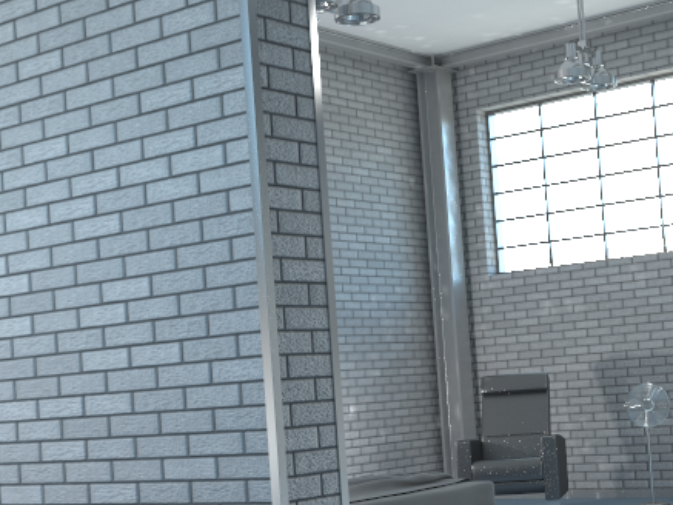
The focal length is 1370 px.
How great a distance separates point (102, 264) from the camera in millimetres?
4460

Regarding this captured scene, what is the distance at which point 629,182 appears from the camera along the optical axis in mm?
11556

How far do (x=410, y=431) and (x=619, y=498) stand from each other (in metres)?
1.91

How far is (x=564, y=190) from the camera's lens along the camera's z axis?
12.0m

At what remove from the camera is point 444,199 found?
1217cm

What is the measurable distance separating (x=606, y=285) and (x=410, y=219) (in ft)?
6.21

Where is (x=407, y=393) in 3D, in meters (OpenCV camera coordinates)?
(0.62, 1.23, 11.90)

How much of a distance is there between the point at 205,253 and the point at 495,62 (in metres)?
8.45

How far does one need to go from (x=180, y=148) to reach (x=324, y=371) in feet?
2.67

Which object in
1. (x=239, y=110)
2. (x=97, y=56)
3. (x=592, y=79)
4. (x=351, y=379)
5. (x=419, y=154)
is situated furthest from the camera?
(x=419, y=154)

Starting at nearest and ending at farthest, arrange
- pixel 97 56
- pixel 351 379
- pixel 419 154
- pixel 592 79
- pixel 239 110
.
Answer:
pixel 239 110
pixel 97 56
pixel 592 79
pixel 351 379
pixel 419 154

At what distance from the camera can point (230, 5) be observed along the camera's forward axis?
4.13 meters

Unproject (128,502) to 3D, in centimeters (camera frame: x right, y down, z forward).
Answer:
(-66, 80, 435)

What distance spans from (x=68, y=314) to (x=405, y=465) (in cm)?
754

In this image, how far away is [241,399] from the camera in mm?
4049

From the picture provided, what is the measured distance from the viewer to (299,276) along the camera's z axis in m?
4.12

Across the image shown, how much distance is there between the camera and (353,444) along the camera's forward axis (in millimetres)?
11262

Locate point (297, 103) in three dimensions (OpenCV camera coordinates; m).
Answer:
(-0.11, -0.45, 4.21)

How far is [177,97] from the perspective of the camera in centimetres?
426

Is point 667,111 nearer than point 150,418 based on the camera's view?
No

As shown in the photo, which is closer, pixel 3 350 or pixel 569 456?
pixel 3 350

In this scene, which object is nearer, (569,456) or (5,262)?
(5,262)

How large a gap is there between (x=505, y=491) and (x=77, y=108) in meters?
6.22
